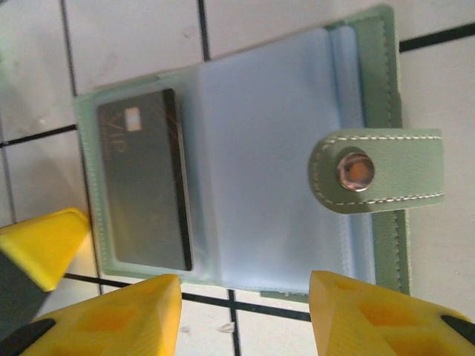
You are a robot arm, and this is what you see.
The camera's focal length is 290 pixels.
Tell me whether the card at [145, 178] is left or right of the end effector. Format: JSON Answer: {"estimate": "left"}
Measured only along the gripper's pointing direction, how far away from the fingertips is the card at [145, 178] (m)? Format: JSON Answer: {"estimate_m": 0.061}
